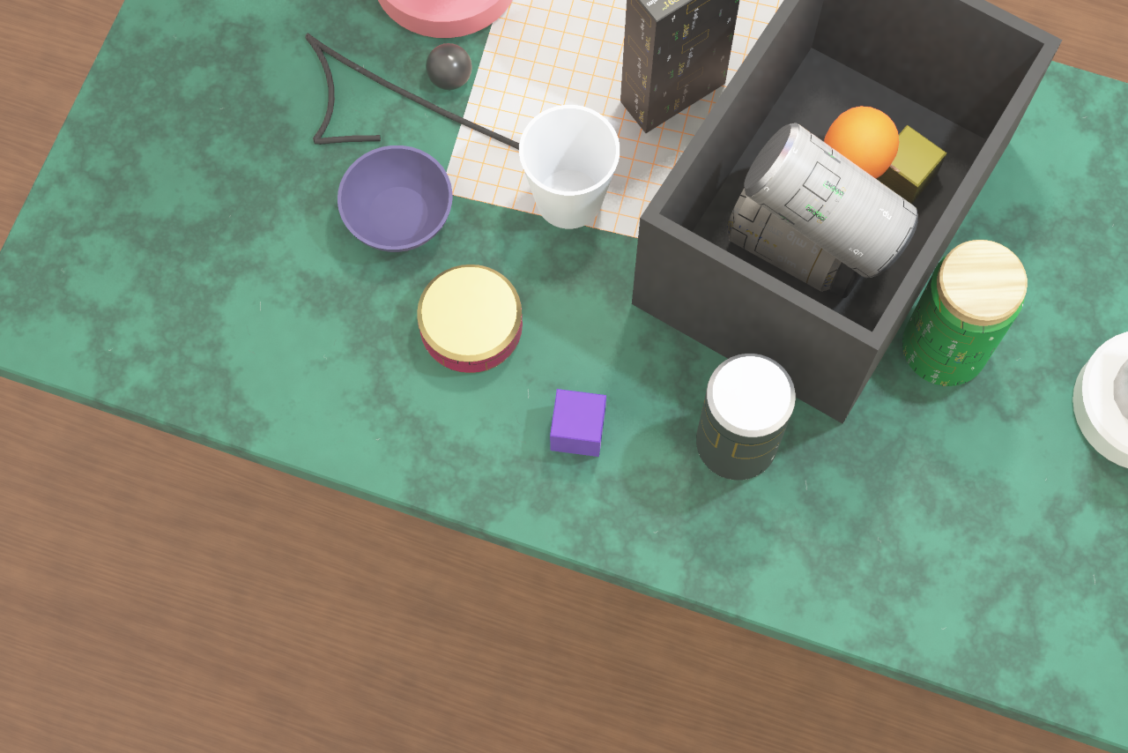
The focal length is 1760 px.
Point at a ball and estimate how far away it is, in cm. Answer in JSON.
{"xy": [448, 66], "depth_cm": 149.6}
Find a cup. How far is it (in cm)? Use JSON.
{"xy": [569, 163], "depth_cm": 149.1}
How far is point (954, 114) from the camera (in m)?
1.504
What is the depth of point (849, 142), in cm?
139.3
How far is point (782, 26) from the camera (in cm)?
136.2
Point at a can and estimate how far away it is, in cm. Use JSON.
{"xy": [831, 201], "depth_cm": 130.9}
